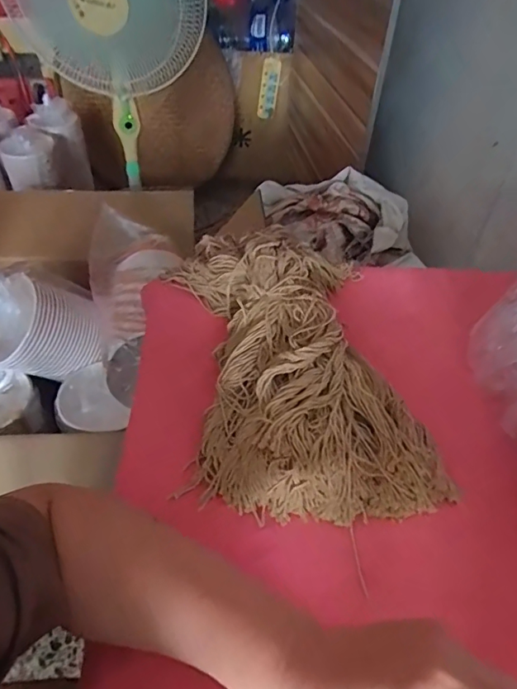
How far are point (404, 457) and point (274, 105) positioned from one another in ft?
6.83

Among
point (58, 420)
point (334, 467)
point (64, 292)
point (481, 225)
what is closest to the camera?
point (334, 467)

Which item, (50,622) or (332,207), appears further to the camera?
(332,207)

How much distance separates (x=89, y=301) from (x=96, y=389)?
0.665ft

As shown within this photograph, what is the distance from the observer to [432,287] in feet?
1.99

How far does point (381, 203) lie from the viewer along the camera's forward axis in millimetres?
1048

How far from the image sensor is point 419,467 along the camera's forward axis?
0.40 metres

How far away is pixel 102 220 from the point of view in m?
1.09

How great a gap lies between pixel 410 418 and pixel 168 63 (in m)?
1.14

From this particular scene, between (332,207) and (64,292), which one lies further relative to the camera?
(332,207)

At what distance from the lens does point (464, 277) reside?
62.4 centimetres

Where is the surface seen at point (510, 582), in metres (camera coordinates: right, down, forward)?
(0.193, 0.182, 0.365)

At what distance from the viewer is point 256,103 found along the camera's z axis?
2.14 metres

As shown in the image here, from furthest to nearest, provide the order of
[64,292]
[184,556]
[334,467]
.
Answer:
[64,292]
[334,467]
[184,556]

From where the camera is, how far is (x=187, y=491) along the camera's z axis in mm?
398

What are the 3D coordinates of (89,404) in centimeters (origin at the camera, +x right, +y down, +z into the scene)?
(-29.7, 10.5, 84.0)

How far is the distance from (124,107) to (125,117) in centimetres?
3.9

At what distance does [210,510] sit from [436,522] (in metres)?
0.19

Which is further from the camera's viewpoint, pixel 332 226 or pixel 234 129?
pixel 234 129

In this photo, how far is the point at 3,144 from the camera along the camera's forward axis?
1659mm

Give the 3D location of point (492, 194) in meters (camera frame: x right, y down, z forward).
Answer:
(0.466, -0.298, 0.950)

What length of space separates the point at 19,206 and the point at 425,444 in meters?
1.07

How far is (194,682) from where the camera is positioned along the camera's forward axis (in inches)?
12.19
